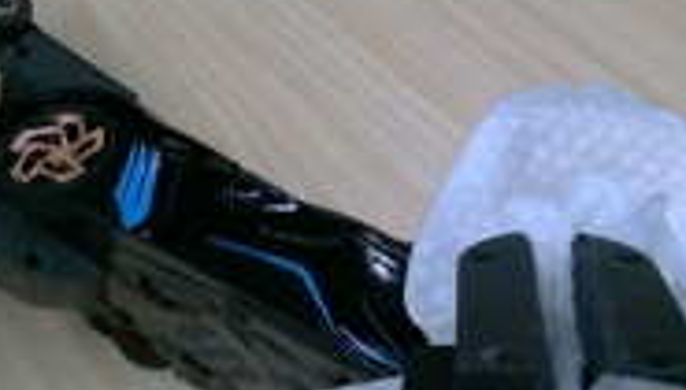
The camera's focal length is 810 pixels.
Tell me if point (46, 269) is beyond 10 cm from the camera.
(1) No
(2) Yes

2

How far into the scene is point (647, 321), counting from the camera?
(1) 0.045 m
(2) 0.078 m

2

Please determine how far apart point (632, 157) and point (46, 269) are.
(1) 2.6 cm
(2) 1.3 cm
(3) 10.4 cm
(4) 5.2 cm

3

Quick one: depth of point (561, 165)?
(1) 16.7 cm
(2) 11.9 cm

2

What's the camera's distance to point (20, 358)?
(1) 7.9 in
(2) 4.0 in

1

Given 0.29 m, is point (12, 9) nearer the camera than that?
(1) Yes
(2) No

1

